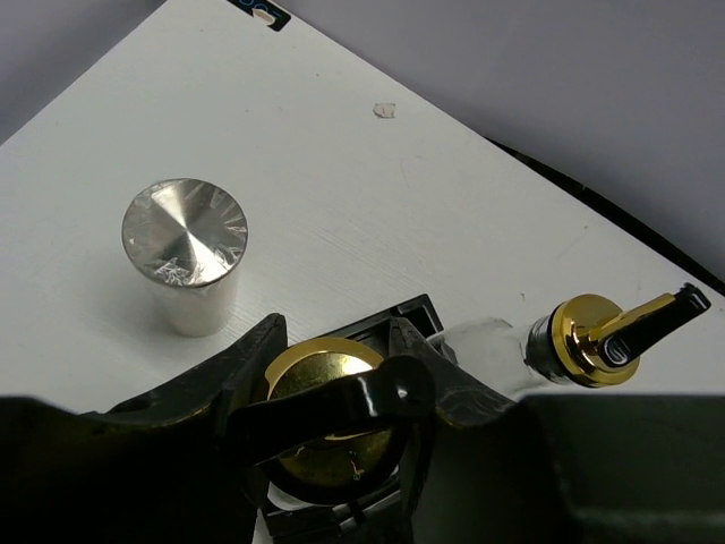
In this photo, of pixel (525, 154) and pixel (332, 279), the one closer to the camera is pixel (332, 279).
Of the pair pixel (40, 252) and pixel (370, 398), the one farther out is pixel (40, 252).
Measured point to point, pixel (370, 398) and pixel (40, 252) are 15.6 inches apart.
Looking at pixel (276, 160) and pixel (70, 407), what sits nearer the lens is pixel (70, 407).
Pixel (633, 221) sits 23.8 inches from the camera.
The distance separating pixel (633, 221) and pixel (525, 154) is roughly 7.1 inches.
